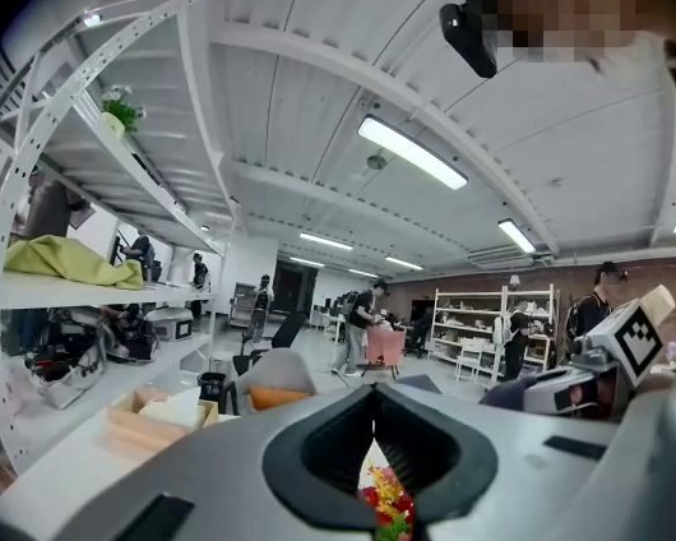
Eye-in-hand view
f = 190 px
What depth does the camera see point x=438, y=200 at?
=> The camera is 2651 millimeters from point x=438, y=200.
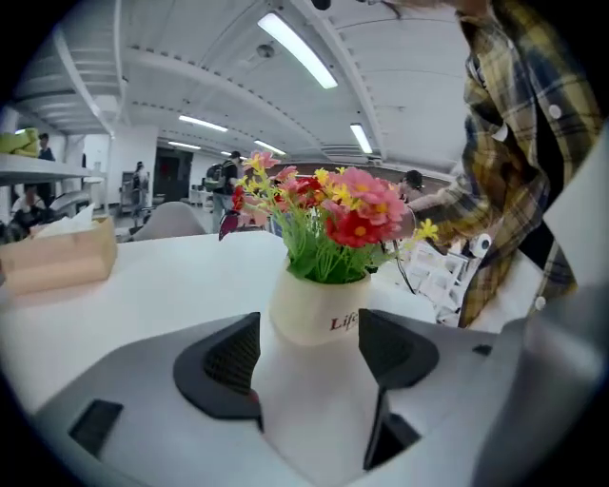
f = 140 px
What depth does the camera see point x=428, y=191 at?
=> The camera is 3266 millimeters from point x=428, y=191.
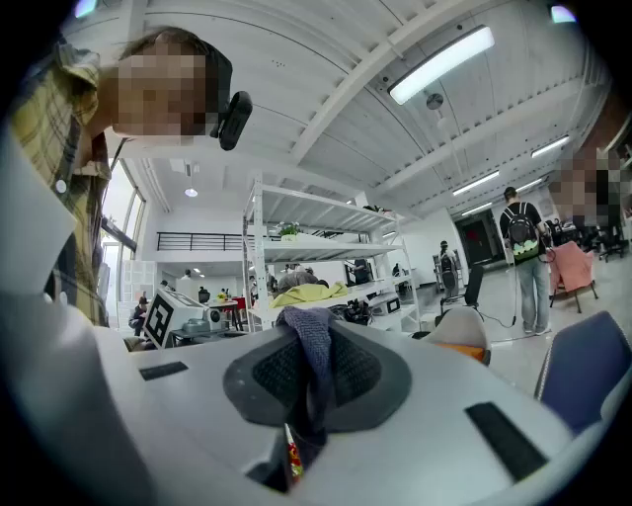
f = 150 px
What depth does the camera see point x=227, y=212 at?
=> The camera is 6458 millimeters from point x=227, y=212.
